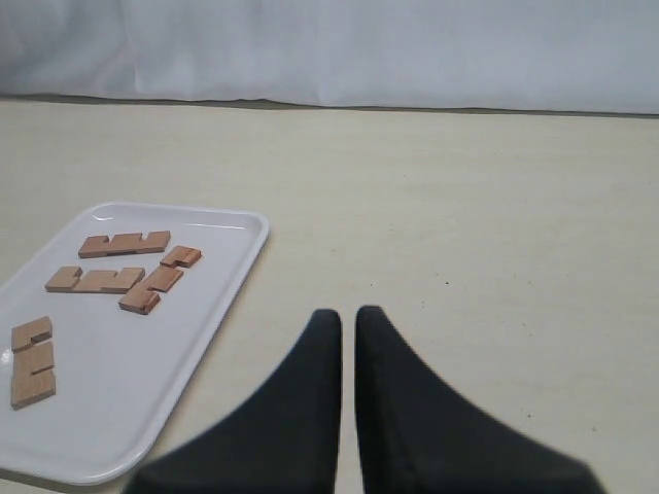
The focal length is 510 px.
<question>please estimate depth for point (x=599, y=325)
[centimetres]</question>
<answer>35.4</answer>
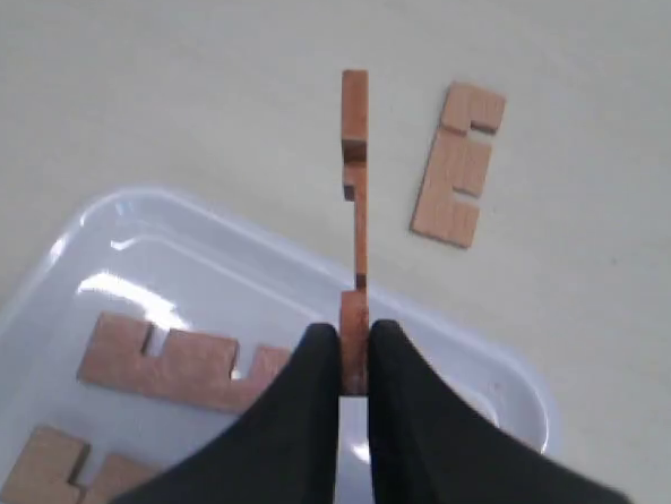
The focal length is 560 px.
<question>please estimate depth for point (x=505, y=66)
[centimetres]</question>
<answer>25.8</answer>
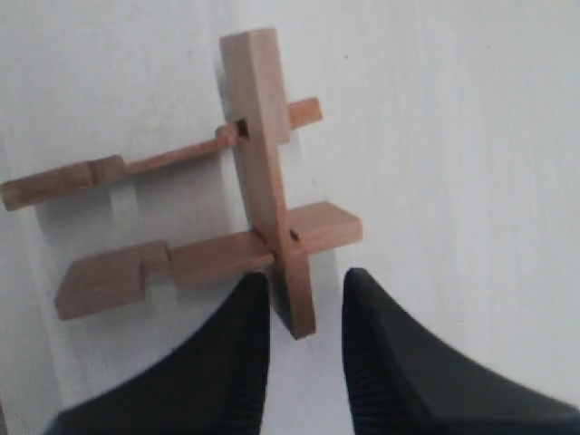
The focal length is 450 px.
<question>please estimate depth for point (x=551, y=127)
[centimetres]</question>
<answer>16.4</answer>
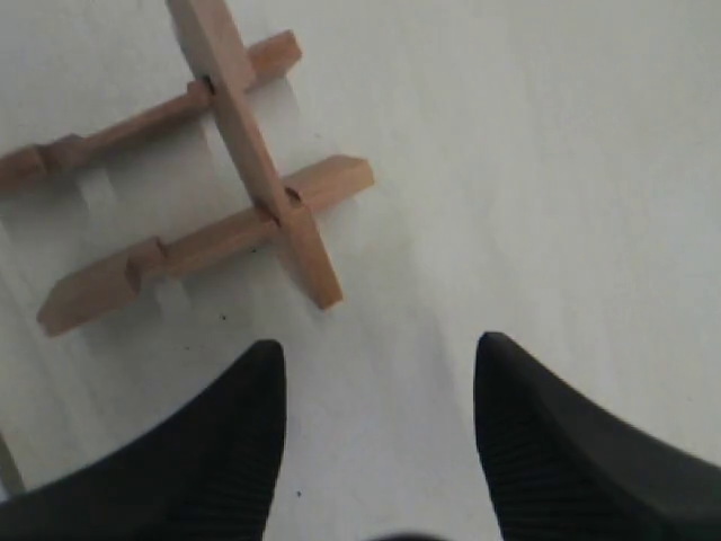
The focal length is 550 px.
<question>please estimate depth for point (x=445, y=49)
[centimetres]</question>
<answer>15.8</answer>
